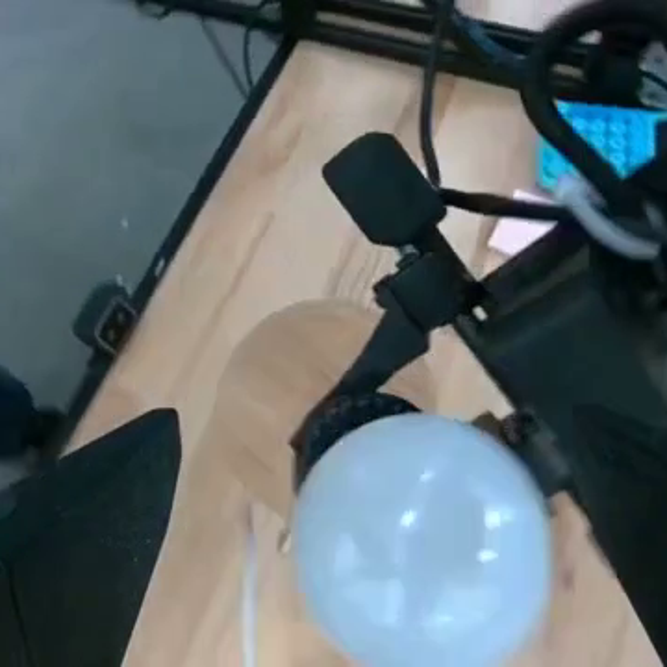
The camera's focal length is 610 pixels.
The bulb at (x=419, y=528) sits 3 cm from the gripper's fingertips.
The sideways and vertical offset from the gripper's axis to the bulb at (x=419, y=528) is 1 cm to the right and 3 cm down.
